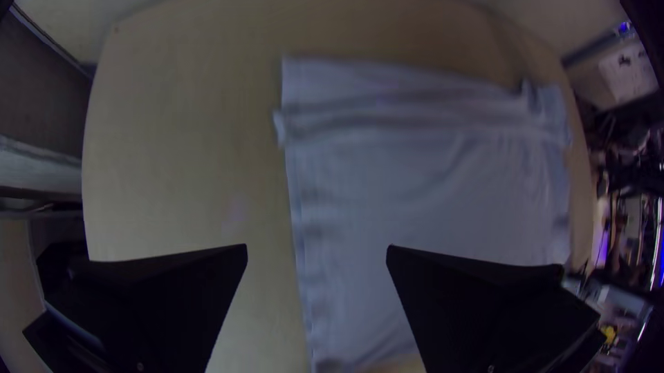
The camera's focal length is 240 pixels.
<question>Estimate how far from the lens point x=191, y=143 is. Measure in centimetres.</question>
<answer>24.0 centimetres.</answer>
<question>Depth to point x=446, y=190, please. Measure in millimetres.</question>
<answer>277 millimetres.</answer>
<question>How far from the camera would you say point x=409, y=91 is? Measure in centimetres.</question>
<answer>27.8 centimetres.</answer>
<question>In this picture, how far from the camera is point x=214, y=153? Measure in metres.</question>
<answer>0.244 metres.</answer>
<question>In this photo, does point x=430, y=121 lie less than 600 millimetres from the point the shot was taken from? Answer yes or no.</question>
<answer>Yes.</answer>
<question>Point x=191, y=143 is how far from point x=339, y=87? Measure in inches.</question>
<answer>7.3 inches.</answer>
